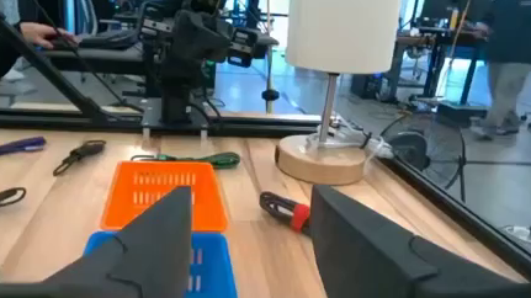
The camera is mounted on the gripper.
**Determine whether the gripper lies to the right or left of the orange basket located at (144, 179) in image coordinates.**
right

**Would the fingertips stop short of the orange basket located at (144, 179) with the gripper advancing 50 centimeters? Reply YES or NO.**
NO

